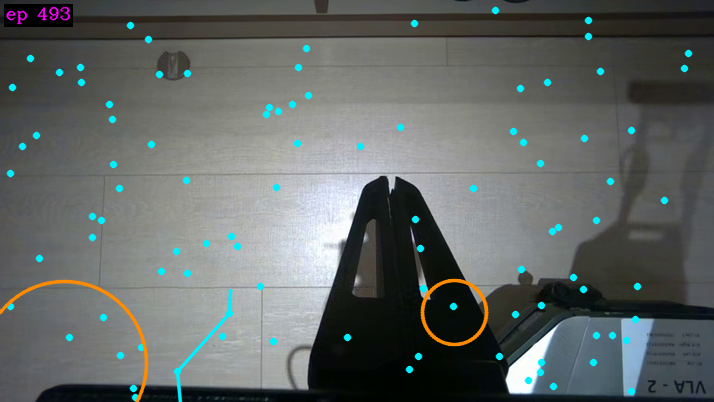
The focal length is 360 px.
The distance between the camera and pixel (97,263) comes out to 25 inches.
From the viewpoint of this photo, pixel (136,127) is 26 inches away.
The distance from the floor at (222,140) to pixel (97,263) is 12 inches.
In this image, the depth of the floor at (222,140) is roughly 26 inches.
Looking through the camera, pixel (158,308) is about 25 inches away.
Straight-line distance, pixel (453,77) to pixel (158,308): 26 inches.
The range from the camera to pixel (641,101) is 26 inches.
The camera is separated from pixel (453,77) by 26 inches.
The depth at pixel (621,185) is 25 inches.
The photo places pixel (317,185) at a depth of 25 inches.
